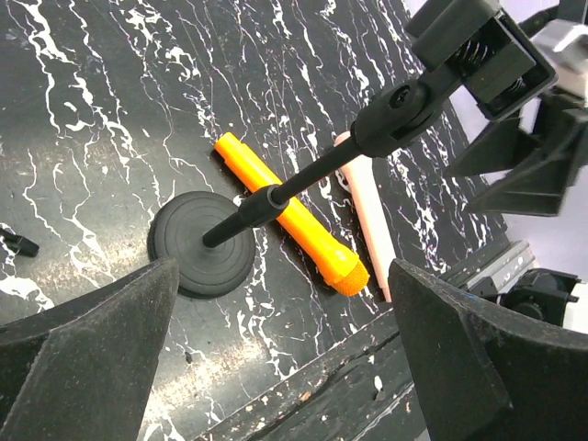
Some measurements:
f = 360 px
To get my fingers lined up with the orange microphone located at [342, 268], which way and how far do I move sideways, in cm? Right: 6.3 centimeters
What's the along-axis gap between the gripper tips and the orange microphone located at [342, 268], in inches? About 5.4 inches
